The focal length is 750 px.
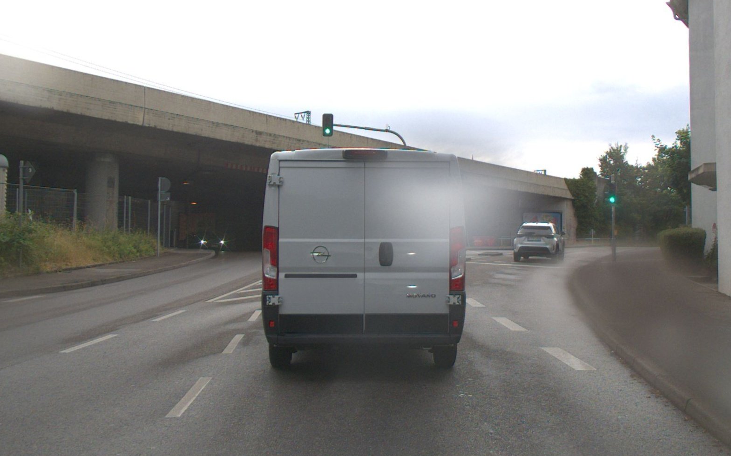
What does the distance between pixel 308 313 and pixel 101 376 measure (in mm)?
2261

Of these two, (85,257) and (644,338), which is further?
(85,257)

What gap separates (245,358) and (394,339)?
1.54 metres

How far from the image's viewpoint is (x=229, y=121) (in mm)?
38825

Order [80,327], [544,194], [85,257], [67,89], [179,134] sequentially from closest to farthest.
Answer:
[80,327], [85,257], [67,89], [179,134], [544,194]

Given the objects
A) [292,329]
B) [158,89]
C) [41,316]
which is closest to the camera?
[292,329]

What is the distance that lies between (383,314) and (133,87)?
1184 inches

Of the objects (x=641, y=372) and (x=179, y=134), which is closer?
(x=641, y=372)

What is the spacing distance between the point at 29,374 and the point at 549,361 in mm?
5497

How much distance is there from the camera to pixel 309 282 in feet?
23.7

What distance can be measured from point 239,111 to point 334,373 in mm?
33562

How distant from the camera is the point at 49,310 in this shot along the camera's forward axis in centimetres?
1360

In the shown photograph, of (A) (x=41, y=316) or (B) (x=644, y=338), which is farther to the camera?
(A) (x=41, y=316)

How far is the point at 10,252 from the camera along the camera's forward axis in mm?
19759

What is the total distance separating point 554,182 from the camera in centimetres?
6875

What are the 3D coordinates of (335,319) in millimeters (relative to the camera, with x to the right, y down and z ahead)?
(-292, 832, 7227)

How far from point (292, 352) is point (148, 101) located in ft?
98.9

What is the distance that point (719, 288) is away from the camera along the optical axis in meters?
15.3

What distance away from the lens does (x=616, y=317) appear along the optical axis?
11394mm

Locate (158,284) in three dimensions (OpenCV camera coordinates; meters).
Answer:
(-5.37, 1.39, 19.71)

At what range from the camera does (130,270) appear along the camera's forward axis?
2346 centimetres

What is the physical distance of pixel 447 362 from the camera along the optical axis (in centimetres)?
726

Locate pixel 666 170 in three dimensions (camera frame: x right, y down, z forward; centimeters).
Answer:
(1386, -252, 3426)
